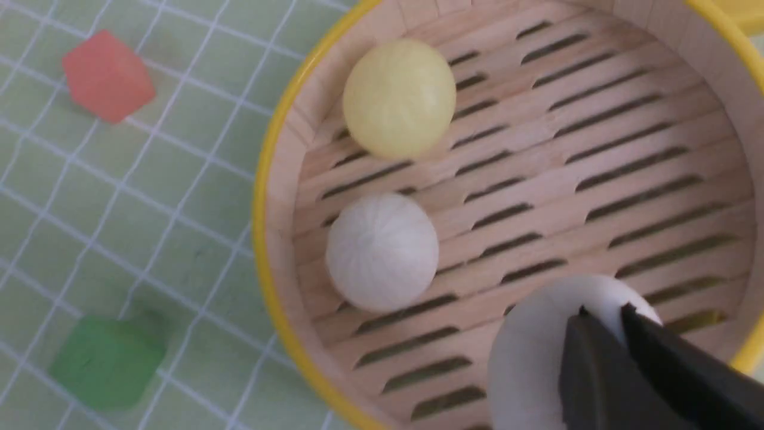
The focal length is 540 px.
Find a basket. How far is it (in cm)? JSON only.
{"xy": [590, 175], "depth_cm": 27.3}
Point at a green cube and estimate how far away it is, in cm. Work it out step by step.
Position in the image: (110, 356)
Opposite edges: (83, 403), (130, 321)
Apparent size = sqrt((130 - 83)**2 + (403 - 321)**2) = 95 px
Actual size ~ 5.4 cm
Depth = focal length * actual size / apparent size = 540 * 5.4 / 95 = 30.7 cm
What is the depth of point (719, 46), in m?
0.24
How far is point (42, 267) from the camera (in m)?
0.39
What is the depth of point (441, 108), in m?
0.28
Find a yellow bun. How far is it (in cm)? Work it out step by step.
Position in the image: (399, 99)
Opposite edges: (372, 154), (426, 45)
Apparent size = sqrt((426 - 372)**2 + (154 - 45)**2) = 122 px
Actual size ~ 6.2 cm
Depth = focal length * actual size / apparent size = 540 * 6.2 / 122 = 27.4 cm
